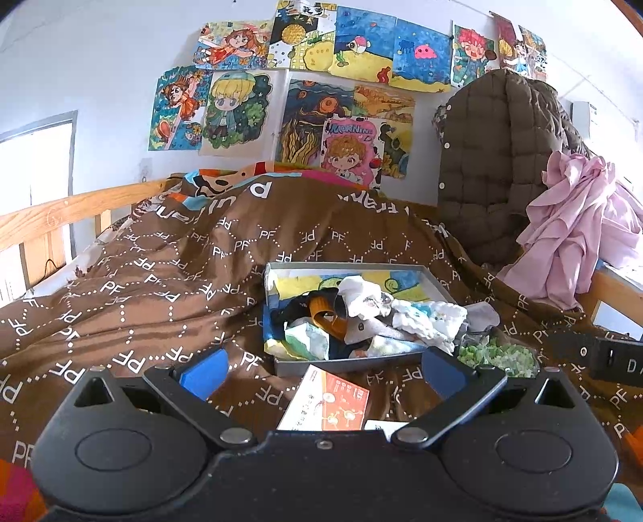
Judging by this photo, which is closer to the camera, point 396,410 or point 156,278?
point 396,410

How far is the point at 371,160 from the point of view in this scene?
1114 mm

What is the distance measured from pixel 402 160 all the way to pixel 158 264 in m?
0.995

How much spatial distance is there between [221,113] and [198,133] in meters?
0.123

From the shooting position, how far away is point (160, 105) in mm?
964

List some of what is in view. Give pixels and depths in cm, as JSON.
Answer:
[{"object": "grey shallow box", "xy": [349, 363], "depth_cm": 40.1}, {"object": "quilted olive jacket", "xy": [490, 160], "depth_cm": 74.6}, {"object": "brown PF-patterned quilt", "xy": [160, 281], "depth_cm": 43.1}]

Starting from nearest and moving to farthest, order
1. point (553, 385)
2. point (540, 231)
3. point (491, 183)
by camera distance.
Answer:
point (553, 385), point (540, 231), point (491, 183)

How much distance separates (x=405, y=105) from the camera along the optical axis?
3.441 feet

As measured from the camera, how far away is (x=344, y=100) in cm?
103.0

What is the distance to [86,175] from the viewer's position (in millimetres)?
1020

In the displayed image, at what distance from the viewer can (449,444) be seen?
2.16 inches

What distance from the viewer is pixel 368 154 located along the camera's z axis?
110.5cm

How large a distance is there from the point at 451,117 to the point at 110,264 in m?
1.028

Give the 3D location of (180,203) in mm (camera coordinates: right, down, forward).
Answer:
(-428, -219, 798)

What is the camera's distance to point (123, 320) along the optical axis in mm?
300

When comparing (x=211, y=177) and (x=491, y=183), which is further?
(x=211, y=177)

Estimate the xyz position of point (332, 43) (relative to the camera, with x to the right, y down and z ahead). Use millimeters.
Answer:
(30, -937, 938)

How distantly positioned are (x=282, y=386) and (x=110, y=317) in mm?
233
